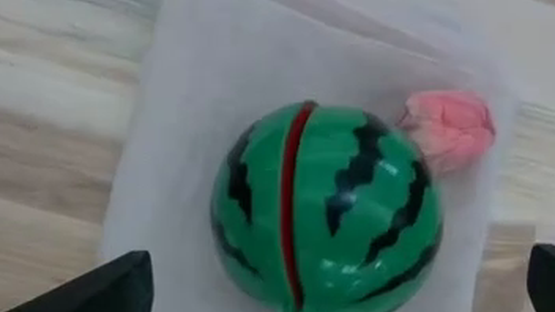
Input: What is the depth gap between the gripper fingertips and the toy watermelon at (324,213), along the approach direction only (centimeters)? Use a full sentence.
Output: The axial distance from the jaws to the toy watermelon at (324,213) is 0.9 cm.
Input: I need to point straight at the toy watermelon at (324,213). How much left/right, how much up/down (centimeters)? Use a full sentence.
Output: Lining the jaws up with the toy watermelon at (324,213) requires a translation of 0.3 cm left and 0.9 cm up.
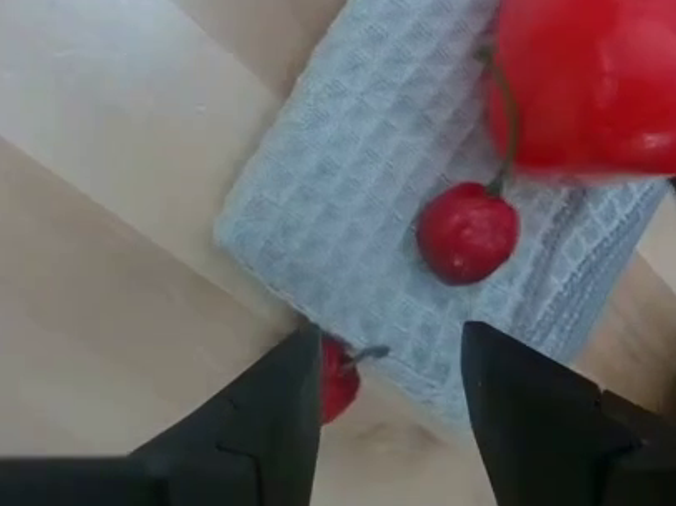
Input: What is the depth gap between the gripper fingertips and the cherry, along the approach direction only (centimeters)? Use a full sentence.
Output: The axial distance from the jaws to the cherry is 1.5 cm.
Input: I need to point straight at the cherry. How much left/right, how much up/down (centimeters)? Use a full sentence.
Output: Lining the jaws up with the cherry requires a translation of 1.7 cm right and 1.8 cm up.
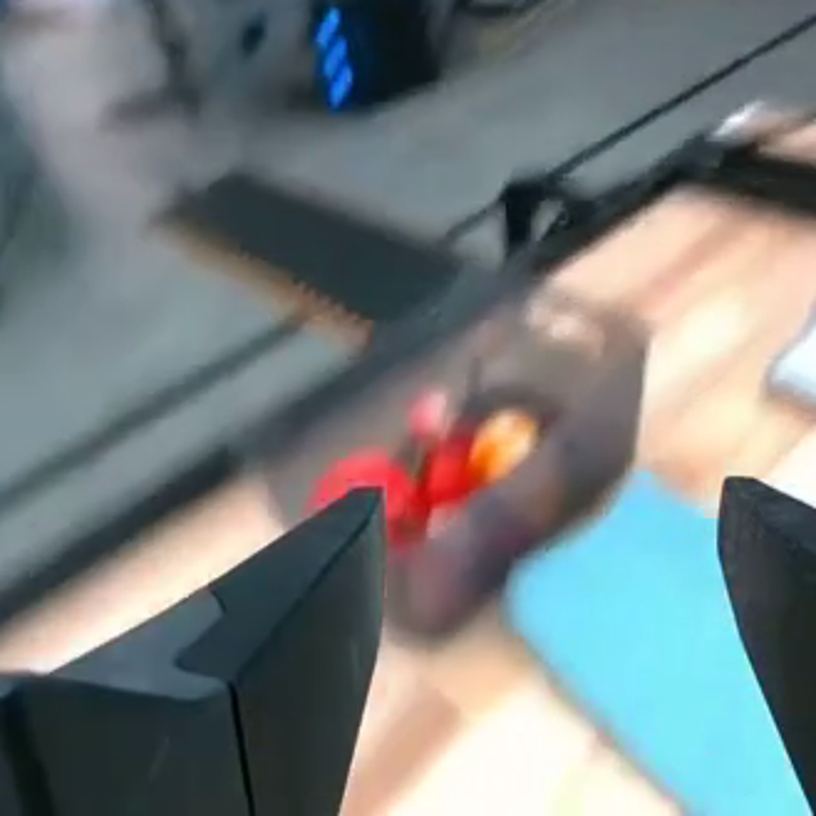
Input: What is the depth gap between the gripper fingertips and the tupperware at (534,465), along the approach direction only (centimeters)? Use a full sentence.
Output: The axial distance from the jaws to the tupperware at (534,465) is 24.5 cm.
